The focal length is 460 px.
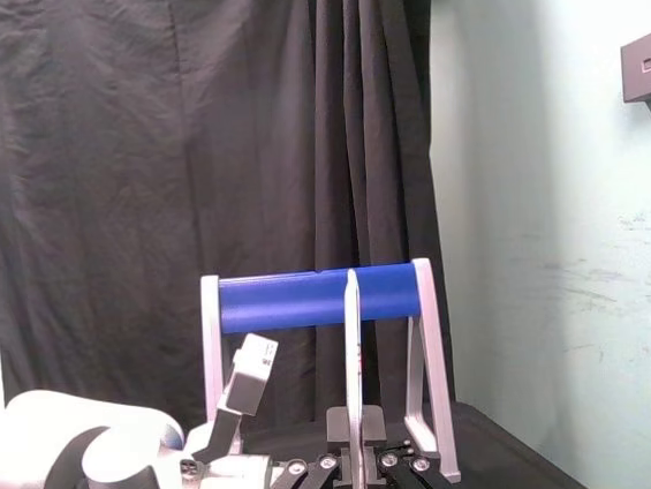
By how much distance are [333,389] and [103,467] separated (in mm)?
803

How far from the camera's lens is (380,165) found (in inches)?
36.51

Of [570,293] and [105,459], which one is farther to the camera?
[570,293]

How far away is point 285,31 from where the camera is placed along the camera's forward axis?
1.23m

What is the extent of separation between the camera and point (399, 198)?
926 mm

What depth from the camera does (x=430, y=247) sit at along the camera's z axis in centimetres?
93.1

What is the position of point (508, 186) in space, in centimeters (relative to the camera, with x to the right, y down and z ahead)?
(43.2, -13.7, 106.9)

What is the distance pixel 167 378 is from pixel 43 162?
2.360ft

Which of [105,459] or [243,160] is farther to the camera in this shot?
[243,160]

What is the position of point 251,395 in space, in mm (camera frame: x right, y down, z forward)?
(-50, 102, 303)

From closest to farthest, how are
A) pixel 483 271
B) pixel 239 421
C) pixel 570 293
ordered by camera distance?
pixel 239 421
pixel 570 293
pixel 483 271

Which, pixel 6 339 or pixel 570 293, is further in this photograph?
pixel 6 339

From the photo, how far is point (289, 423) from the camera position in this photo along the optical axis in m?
1.21

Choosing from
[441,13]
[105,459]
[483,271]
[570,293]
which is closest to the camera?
[105,459]

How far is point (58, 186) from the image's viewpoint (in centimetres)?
130.1

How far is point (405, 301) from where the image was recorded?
588 millimetres

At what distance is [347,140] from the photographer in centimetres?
104.6

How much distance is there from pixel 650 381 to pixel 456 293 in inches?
25.63

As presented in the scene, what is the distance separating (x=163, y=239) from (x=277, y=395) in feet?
1.75

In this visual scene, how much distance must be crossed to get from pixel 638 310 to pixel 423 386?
1.276 ft

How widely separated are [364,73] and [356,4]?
17.8 cm

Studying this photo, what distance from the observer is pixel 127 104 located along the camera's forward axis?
1265 mm

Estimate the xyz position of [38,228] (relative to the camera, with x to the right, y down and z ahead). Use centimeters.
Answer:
(-83.2, -4.5, 131.1)
